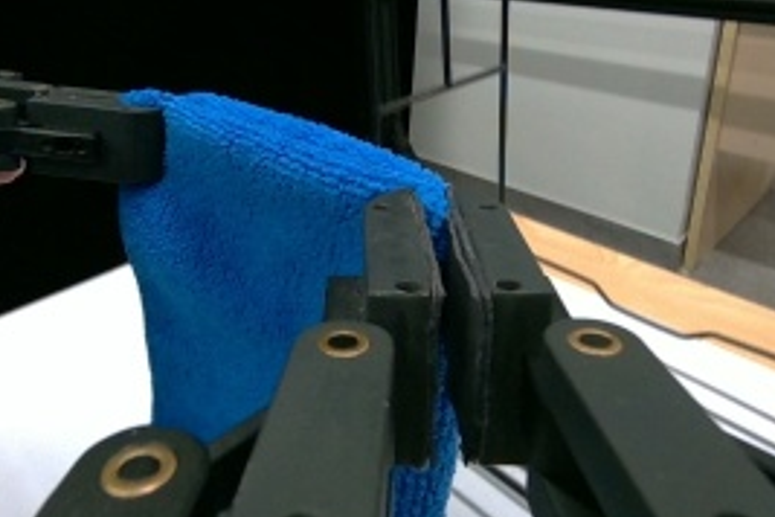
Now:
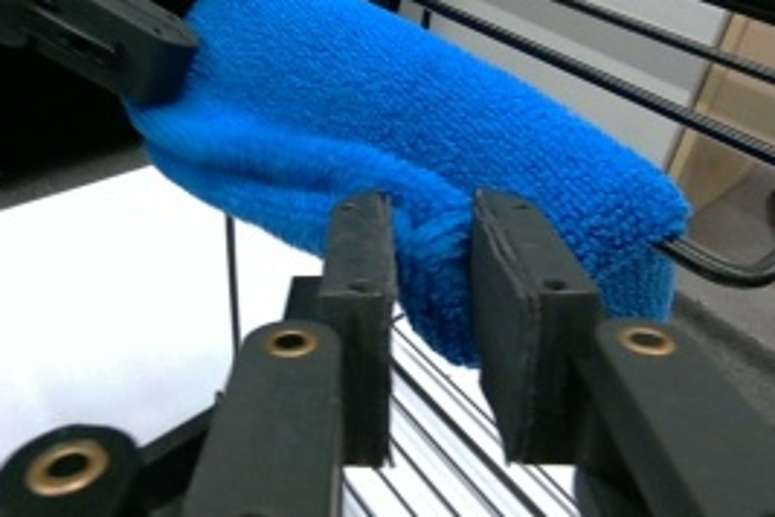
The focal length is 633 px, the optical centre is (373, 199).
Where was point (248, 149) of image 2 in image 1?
moved
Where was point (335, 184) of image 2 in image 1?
moved
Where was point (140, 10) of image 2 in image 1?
moved
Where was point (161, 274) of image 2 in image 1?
hidden
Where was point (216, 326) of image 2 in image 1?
hidden
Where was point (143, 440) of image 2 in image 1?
hidden
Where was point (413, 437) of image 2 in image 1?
hidden
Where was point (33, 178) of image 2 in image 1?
hidden
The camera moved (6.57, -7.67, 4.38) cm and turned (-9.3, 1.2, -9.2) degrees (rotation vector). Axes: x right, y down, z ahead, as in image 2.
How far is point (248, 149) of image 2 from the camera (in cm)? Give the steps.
In image 1: it moved, so can't triangulate
Estimated depth: about 16.4 cm
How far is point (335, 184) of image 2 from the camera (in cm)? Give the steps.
In image 1: it moved, so can't triangulate
Estimated depth: about 14.6 cm
